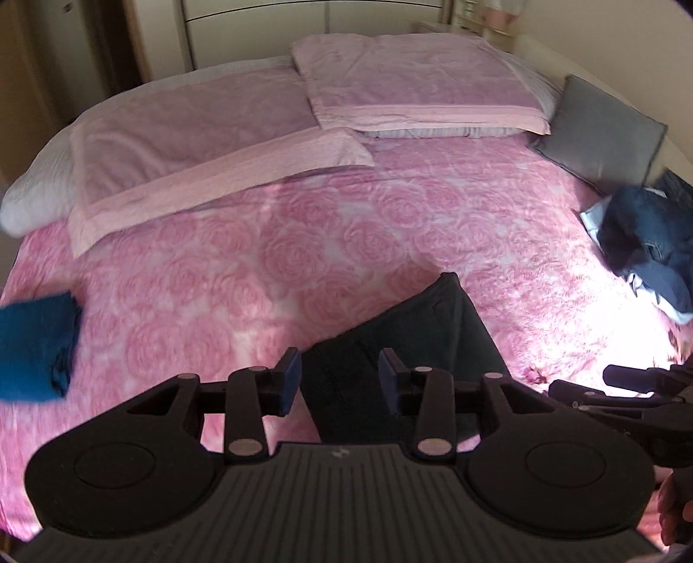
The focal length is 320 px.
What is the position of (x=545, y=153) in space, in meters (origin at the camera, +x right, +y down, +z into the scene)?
(0.660, -0.397, 0.830)

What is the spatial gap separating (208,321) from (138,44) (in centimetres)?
191.9

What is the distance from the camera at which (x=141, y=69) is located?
139.6cm

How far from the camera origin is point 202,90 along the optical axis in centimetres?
67.2

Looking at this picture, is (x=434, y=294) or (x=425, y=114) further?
(x=425, y=114)

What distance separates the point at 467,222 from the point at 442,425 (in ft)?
2.183

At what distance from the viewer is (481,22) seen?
50.71 inches

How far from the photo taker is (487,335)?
1.506 feet

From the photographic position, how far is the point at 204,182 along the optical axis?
622 millimetres

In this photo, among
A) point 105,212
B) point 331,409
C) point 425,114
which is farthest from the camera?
point 425,114

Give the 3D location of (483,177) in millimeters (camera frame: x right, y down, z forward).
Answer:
(373, -258, 754)

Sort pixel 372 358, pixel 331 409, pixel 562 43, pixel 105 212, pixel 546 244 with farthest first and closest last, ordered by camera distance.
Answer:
pixel 562 43, pixel 546 244, pixel 105 212, pixel 372 358, pixel 331 409

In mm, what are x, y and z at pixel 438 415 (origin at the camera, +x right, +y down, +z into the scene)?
(24, 34, 72)

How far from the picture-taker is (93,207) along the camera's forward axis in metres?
0.535

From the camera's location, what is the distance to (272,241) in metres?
0.617

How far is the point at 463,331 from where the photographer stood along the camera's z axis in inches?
18.04

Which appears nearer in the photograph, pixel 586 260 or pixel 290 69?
pixel 586 260

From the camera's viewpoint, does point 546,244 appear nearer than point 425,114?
Yes

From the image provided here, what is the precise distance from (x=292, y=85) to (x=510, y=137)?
0.700 m

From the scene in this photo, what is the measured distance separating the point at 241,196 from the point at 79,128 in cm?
54.1

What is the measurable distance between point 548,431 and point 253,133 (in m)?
0.707

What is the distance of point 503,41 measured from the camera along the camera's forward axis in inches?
48.82

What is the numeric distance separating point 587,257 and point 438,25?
1852 mm
